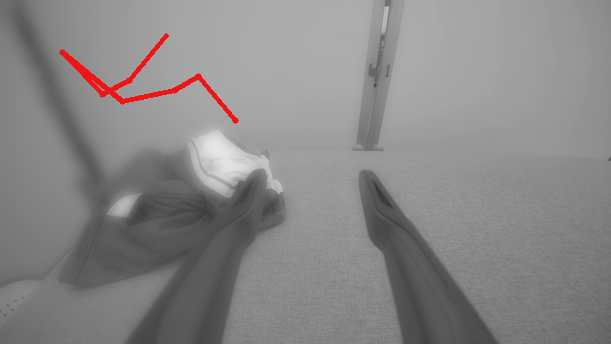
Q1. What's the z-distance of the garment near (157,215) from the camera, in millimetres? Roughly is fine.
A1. about 261 mm

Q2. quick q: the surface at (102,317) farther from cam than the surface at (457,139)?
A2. no

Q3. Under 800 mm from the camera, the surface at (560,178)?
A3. yes

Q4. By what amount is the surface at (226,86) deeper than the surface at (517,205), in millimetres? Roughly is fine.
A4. about 374 mm

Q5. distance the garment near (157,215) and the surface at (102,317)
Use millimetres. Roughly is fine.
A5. about 105 mm

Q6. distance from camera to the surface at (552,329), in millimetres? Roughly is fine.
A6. about 197 mm

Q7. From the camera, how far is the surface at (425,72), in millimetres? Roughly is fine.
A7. about 682 mm

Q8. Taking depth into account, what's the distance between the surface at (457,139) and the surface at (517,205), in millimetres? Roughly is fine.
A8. about 523 mm

